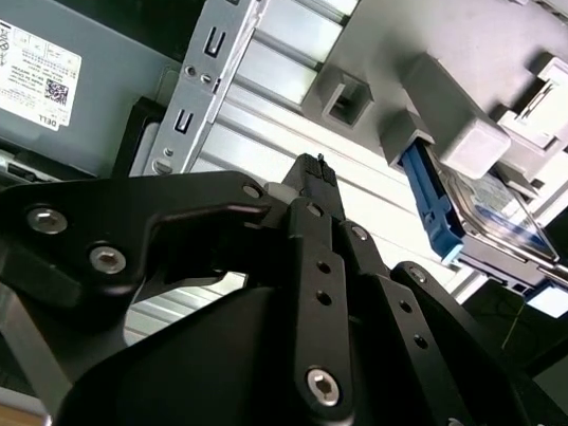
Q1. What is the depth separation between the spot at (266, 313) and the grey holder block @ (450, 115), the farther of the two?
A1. 14.7 centimetres

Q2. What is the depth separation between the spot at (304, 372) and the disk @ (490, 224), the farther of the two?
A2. 19.1 centimetres

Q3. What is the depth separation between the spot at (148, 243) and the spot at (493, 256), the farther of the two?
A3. 15.9 centimetres

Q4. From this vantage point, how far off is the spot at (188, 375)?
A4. 6.5 centimetres

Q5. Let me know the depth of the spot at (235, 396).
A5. 6.5 centimetres

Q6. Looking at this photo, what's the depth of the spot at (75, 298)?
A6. 6.7 centimetres

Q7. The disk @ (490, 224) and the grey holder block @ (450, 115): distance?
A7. 7.4 centimetres

